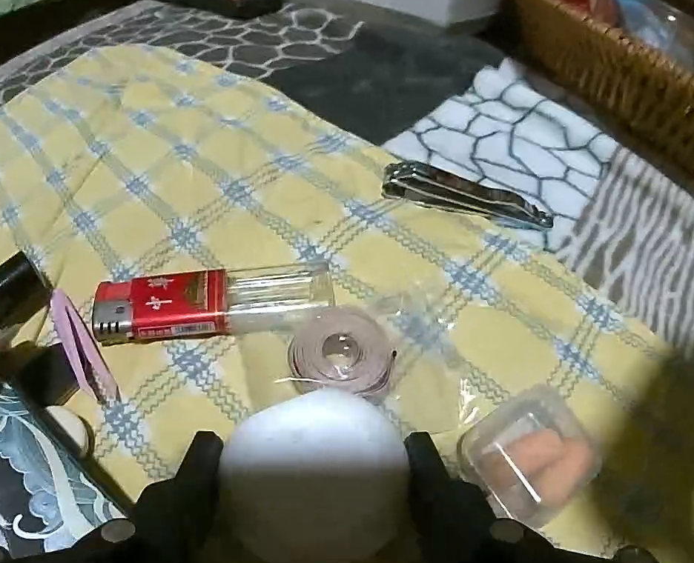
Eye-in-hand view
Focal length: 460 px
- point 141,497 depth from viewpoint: 8.2 cm
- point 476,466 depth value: 11.6 cm
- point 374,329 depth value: 13.5 cm
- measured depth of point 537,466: 10.8 cm
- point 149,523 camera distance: 7.3 cm
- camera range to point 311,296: 14.9 cm
